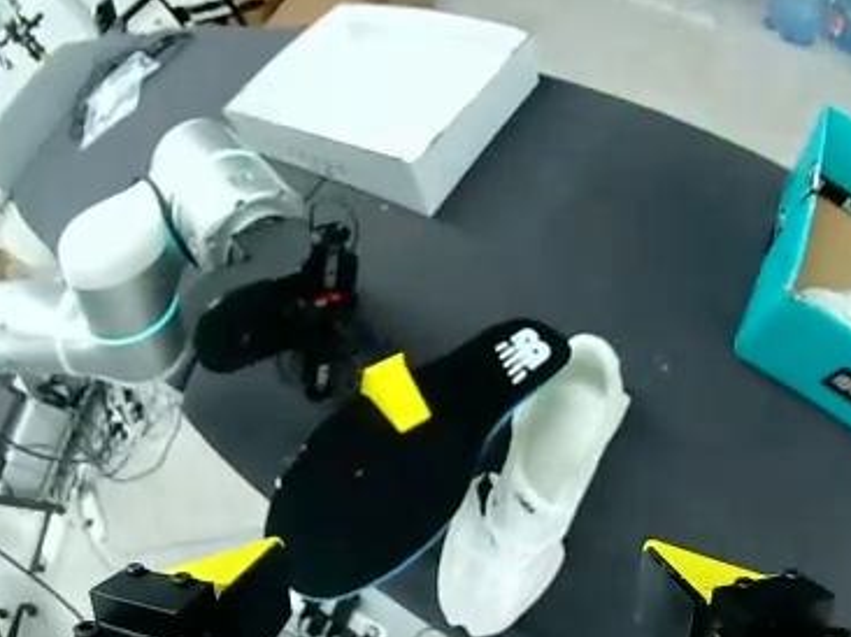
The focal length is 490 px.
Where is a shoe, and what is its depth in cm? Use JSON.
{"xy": [505, 535], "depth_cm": 36.9}
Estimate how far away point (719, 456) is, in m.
0.457
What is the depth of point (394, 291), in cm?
57.4
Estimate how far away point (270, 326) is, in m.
0.296
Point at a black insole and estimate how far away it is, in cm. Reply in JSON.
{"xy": [366, 496], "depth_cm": 23.7}
